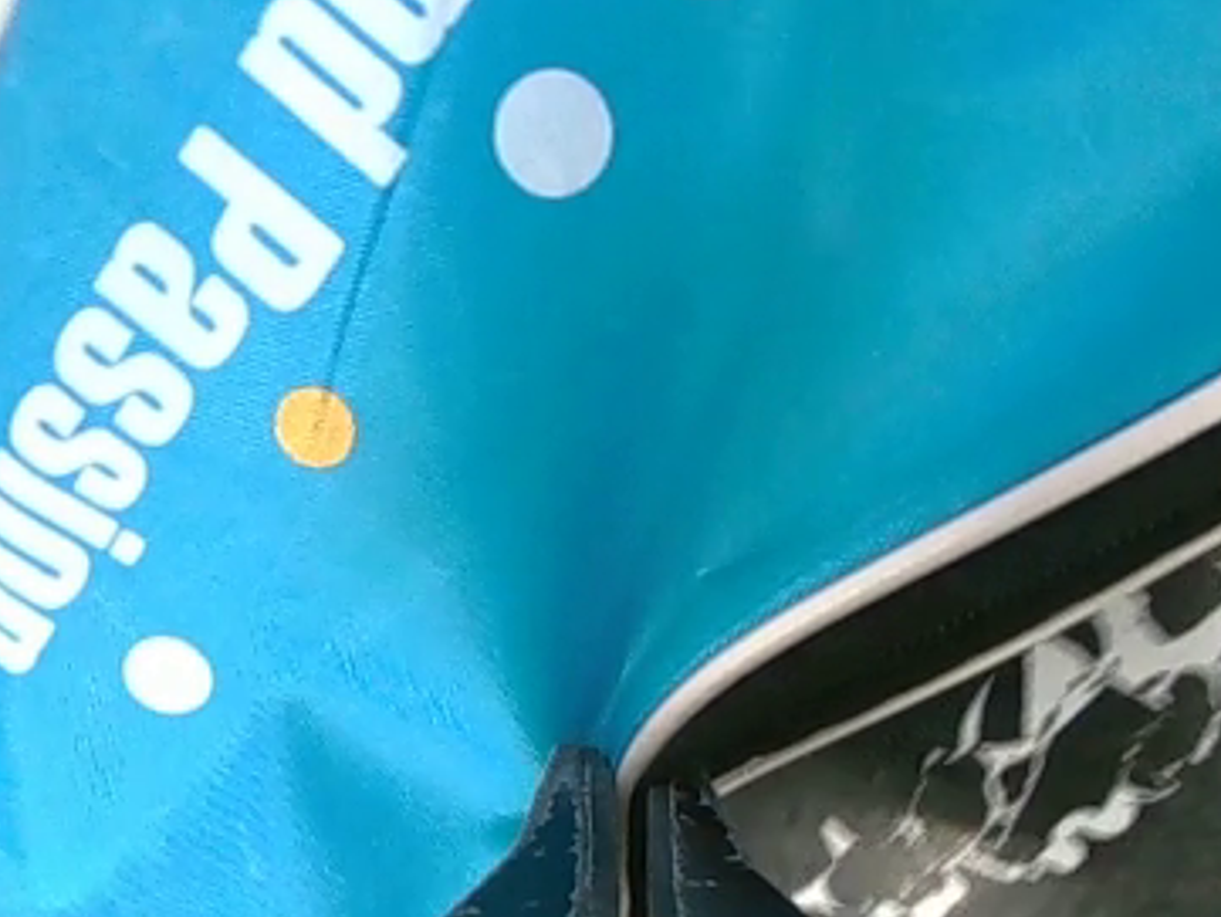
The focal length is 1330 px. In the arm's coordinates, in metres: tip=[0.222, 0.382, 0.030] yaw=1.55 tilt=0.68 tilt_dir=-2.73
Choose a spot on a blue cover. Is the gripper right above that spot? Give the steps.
Blue cover: pixel (488, 248)
Where the gripper would land: (661, 765)
Offset right in the image ≈ -0.019 m
Offset up in the image ≈ 0.059 m
Image right, in the arm's axes = (cos(yaw), sin(yaw)) = (cos(1.55), sin(1.55)) = (0.021, 1.000)
Image up, in the arm's axes = (-sin(yaw), cos(yaw)) = (-1.000, 0.021)
Move = offset right × image right + offset up × image up = -0.019 × (0.021, 1.000) + 0.059 × (-1.000, 0.021) = (-0.059, -0.018) m
New position = tip + move = (0.222, 0.382) + (-0.059, -0.018) = (0.163, 0.364) m
Length of the move = √((-0.059)² + (-0.018)²) = 0.062 m
Lined up (within 0.02 m)? 0.062 ≥ 0.02, so no
